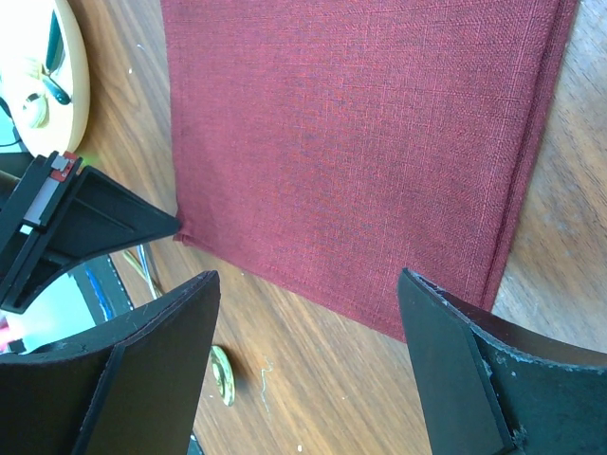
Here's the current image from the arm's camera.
**Checking: how far is the spot at pixel 64,220 from the spot at pixel 284,355? Measure in cm.**
approx. 17.8 cm

**Which one is closer up, the spot at pixel 574,245 or the spot at pixel 399,75?**
the spot at pixel 574,245

**What's the range from the camera to the spot at pixel 284,355? Measure in cm.**
approx. 28.4 cm

